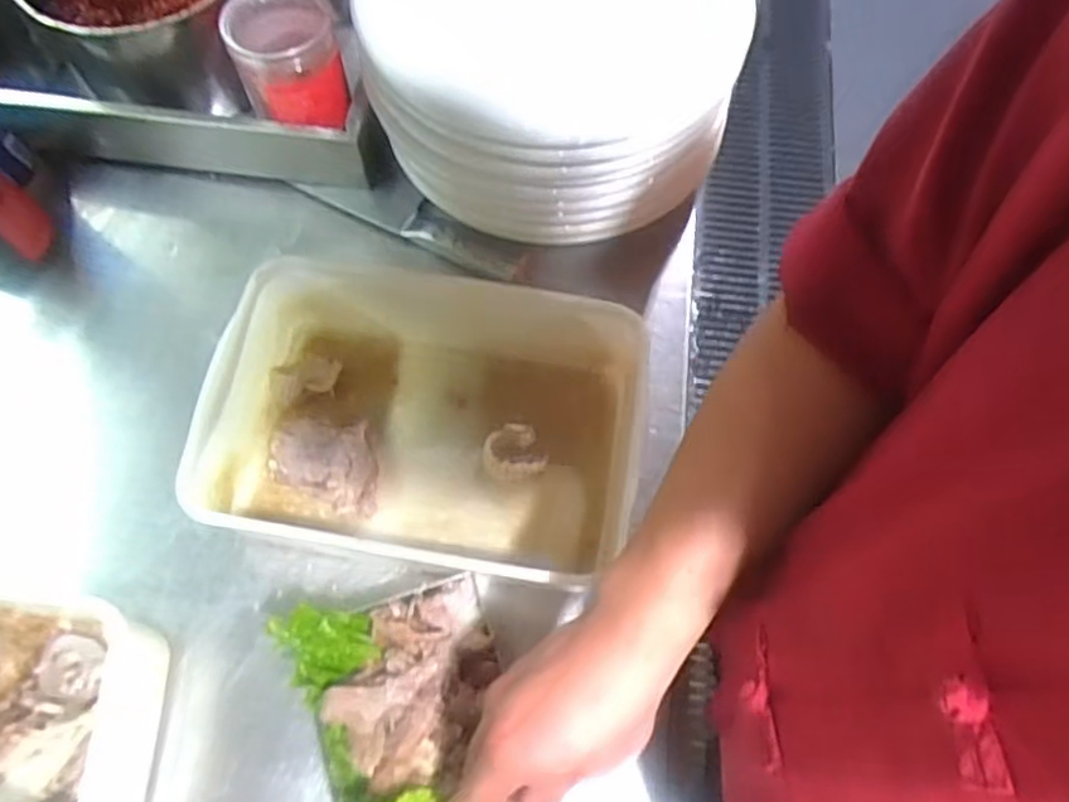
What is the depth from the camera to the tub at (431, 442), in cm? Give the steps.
Edge pixels: (204, 377), (638, 454)
Real size across the view ≈ 33.0 cm
Size in pixels = sqrt((638 - 204)^2 + (454 - 377)^2) = 441 px
Focal length ≈ 790 px
Depth = focal length * real size / size in pixels = 790 * 33.0 / 441 = 59.1 cm
